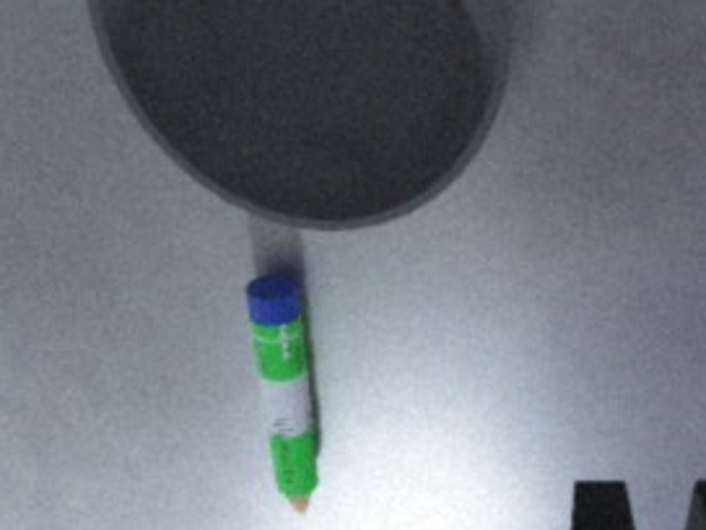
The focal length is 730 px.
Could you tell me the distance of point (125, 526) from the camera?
1.067ft

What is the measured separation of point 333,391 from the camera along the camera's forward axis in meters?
0.27

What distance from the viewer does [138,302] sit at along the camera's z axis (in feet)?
0.88

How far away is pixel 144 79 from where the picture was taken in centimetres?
20.7

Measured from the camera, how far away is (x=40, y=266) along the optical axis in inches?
10.58
